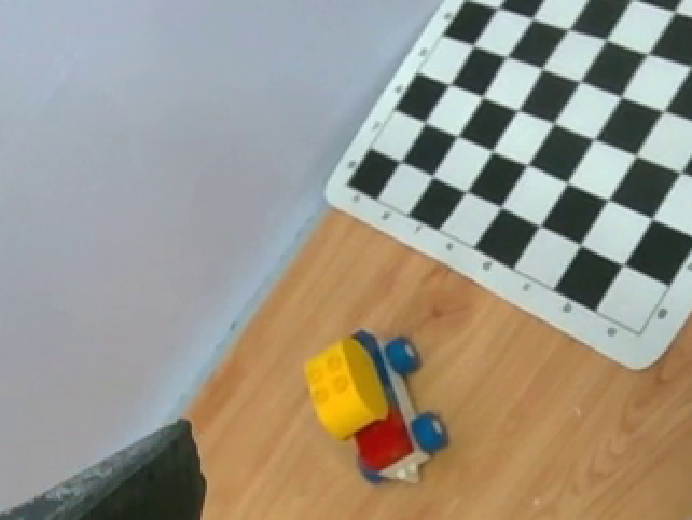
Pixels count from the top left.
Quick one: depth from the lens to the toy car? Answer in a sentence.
That's 597 mm.
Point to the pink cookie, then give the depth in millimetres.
I can't answer that: there isn't a pink cookie in the photo.
